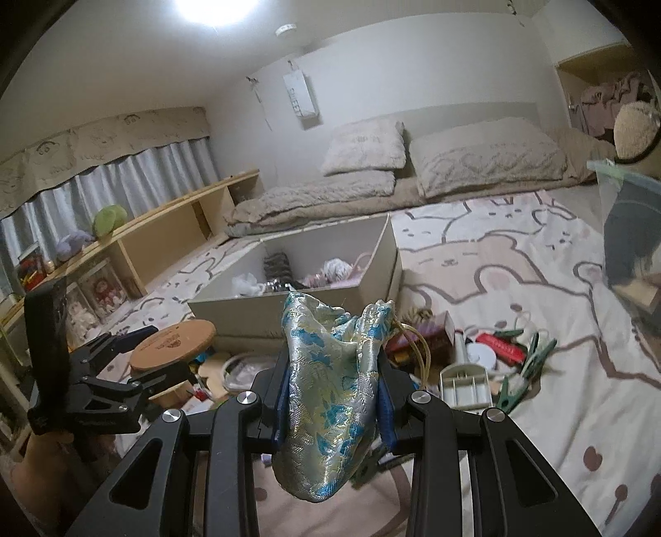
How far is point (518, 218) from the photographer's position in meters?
0.537

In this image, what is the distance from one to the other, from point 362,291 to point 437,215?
0.581 m

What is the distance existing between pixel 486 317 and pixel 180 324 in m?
0.382

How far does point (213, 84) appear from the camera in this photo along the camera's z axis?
1.055m

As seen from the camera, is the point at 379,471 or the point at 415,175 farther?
the point at 415,175

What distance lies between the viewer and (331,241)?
528mm

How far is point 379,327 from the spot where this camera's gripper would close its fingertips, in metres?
0.031

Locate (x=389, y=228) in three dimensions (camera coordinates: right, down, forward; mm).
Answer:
(99, -98, 432)

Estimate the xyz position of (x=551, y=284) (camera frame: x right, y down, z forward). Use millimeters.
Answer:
(352, 0, 300)

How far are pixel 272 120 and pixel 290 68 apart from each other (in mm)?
355

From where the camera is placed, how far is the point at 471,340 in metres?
0.285

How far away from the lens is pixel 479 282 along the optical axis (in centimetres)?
38.6

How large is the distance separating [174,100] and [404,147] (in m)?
1.376

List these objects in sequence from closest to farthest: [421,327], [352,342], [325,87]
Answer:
[352,342] → [421,327] → [325,87]

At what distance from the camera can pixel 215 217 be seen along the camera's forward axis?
1.342 m

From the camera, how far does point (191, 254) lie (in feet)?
3.850

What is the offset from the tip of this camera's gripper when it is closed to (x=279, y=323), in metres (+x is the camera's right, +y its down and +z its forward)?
(-0.071, 0.014, 0.195)

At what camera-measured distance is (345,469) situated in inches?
3.06

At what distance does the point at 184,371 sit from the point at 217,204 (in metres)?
1.350

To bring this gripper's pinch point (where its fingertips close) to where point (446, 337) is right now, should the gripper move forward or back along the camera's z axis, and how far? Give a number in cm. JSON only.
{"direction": "forward", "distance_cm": 9.8}

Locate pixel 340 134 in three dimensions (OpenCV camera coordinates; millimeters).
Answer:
(34, -749, 1117)

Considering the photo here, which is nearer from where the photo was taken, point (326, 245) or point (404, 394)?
point (404, 394)

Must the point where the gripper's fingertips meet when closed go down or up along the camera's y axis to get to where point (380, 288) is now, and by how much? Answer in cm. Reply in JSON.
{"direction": "up", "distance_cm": 3.1}

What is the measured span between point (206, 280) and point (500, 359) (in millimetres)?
864

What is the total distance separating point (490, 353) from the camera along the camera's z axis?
24.1 centimetres

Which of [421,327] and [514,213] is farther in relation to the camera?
[514,213]

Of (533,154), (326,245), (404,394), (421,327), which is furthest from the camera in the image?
(533,154)
